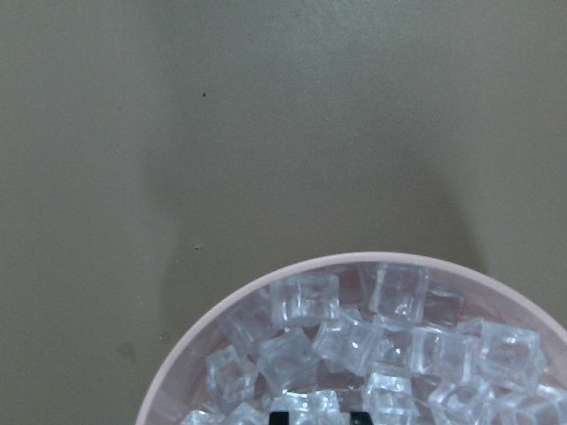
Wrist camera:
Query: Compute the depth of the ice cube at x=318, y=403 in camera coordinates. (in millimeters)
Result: Measured from the camera, the ice cube at x=318, y=403 is 176 millimeters away.
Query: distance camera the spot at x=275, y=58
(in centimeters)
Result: Along the camera's viewing axis, the spot at x=275, y=58 is 25.1 centimeters out.
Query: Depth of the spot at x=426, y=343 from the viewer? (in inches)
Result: The distance from the camera to the spot at x=426, y=343 is 7.5 inches.
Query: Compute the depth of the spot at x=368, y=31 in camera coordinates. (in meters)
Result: The spot at x=368, y=31 appears at a camera distance of 0.247 meters.
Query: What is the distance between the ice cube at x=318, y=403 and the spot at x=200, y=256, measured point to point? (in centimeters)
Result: In the real scene, the ice cube at x=318, y=403 and the spot at x=200, y=256 are separated by 12.1 centimeters, point to point.
